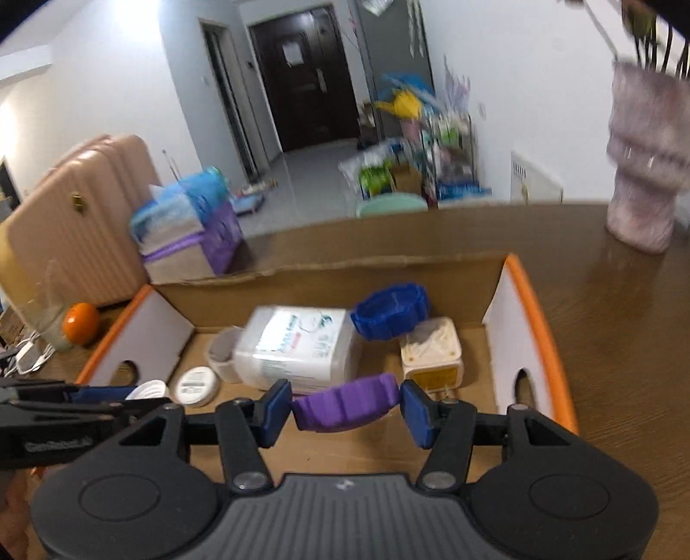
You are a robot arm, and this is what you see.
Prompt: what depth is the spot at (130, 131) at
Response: 1.910 metres

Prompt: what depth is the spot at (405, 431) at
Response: 0.198 metres

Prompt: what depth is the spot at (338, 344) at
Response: 0.211 metres

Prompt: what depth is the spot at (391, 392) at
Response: 0.126 metres

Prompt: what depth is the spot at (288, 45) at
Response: 3.038 metres

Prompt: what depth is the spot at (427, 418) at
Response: 0.095 metres

